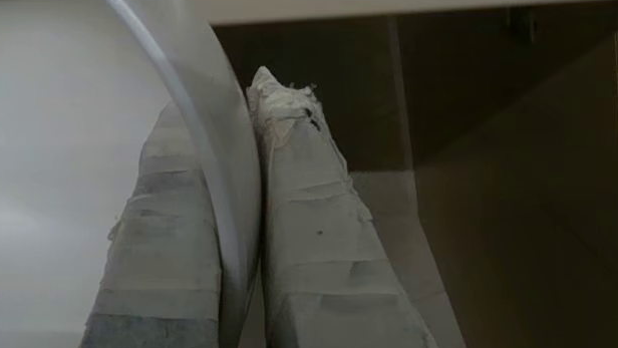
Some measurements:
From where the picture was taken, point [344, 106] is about 113.1 cm away.
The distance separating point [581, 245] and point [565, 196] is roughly 2.5 cm.
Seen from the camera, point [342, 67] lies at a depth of 111.3 cm.
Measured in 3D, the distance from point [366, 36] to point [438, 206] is 36.7 cm.
